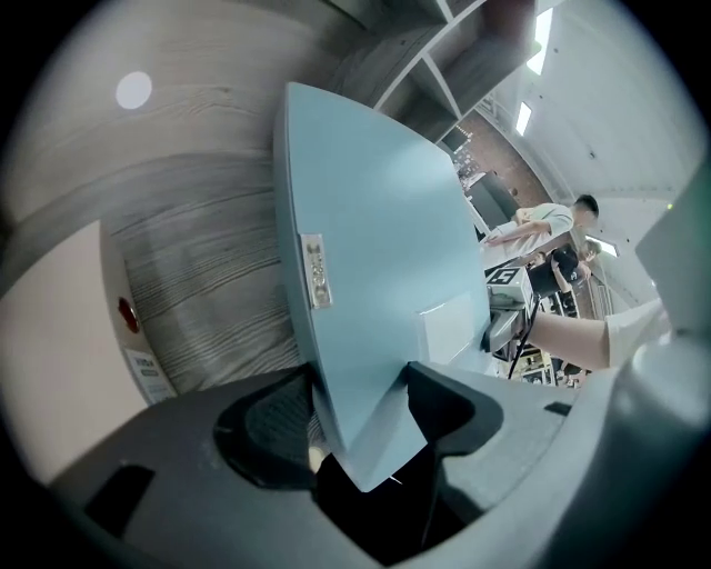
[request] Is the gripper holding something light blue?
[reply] Yes, it is.
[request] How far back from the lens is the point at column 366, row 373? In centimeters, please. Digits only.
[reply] 8.5
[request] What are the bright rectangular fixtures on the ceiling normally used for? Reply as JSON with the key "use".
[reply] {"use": "lighting the room"}
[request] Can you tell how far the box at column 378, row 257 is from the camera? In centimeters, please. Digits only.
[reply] 9.9
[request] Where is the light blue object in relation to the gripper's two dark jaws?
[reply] The light blue object is between the gripper's two dark jaws.
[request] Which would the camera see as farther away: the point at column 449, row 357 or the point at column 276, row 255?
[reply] point at column 276, row 255
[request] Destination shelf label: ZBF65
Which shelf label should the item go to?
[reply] ZBF65
